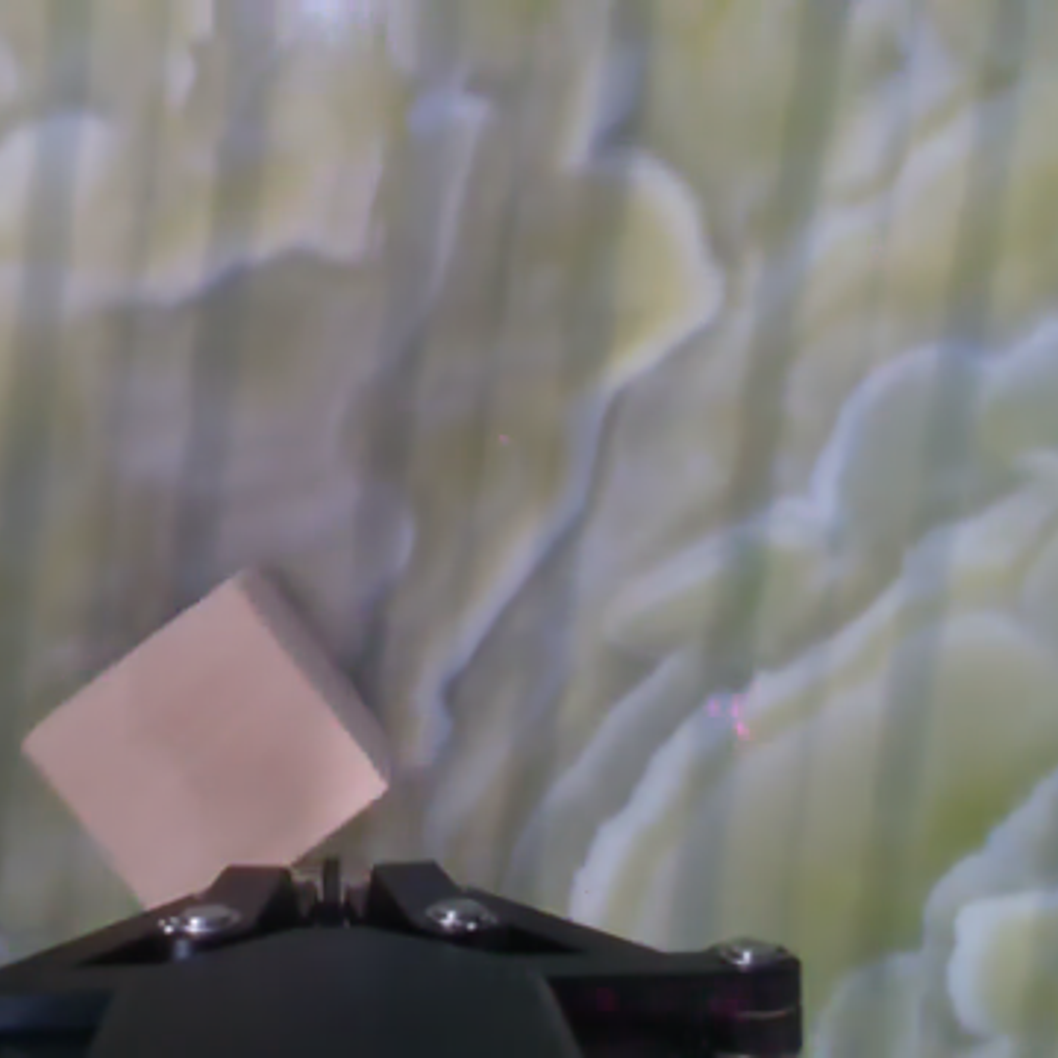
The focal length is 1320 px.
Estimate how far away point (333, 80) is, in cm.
28.6
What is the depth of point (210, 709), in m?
0.230
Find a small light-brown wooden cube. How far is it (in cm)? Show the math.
Position in the image: (254, 777)
Opposite edges: (134, 649), (295, 859)
Size in the image = √((295 - 134)² + (859 - 649)²) = 265 px
Physical size ≈ 4.6 cm
Depth = focal length · physical size / size in the image = 1320 · 4.6 / 265 = 22.9 cm
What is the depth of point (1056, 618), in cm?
28.9
